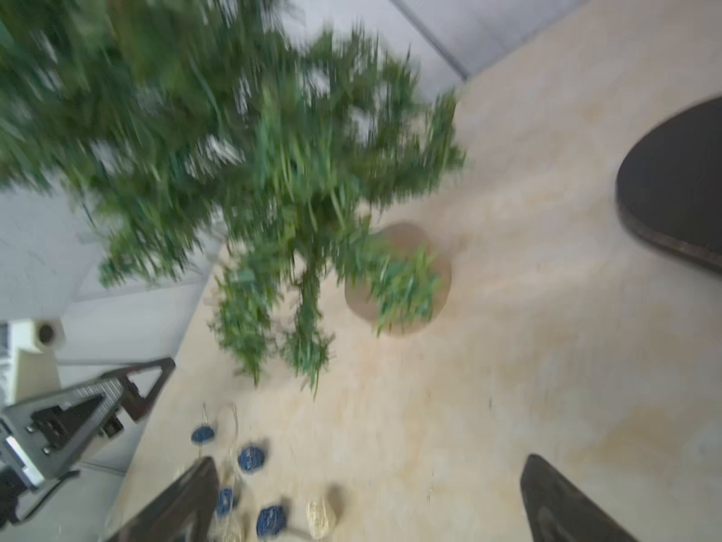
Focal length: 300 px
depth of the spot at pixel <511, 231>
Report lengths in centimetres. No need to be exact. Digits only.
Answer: 28
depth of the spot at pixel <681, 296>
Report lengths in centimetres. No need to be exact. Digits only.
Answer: 18
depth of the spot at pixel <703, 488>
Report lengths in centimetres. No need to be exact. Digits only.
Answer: 14
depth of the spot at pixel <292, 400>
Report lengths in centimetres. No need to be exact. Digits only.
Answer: 38
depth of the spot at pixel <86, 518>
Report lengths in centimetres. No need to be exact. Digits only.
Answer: 57
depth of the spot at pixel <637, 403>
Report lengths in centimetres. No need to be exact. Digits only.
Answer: 17
